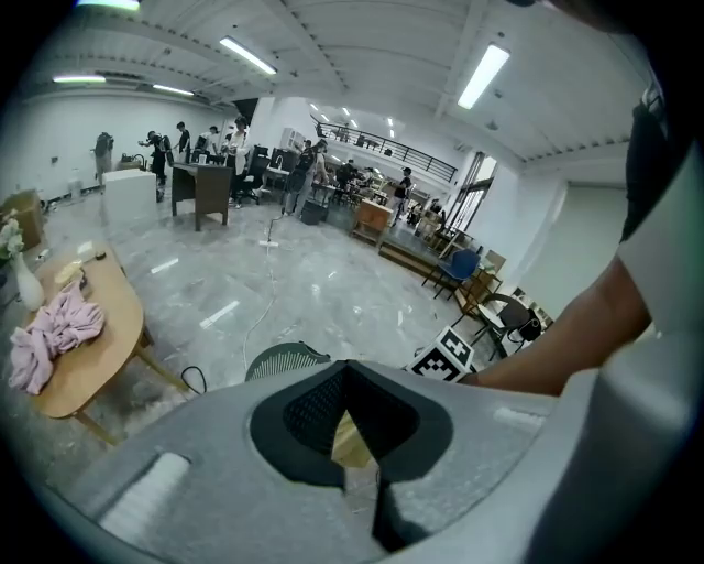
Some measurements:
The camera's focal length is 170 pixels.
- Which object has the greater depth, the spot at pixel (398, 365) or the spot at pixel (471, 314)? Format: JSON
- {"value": "spot at pixel (471, 314)"}
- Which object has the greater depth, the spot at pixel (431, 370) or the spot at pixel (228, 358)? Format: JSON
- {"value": "spot at pixel (228, 358)"}
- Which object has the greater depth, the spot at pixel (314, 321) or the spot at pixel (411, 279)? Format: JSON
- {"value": "spot at pixel (411, 279)"}
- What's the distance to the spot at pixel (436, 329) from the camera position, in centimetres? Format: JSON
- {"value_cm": 161.5}
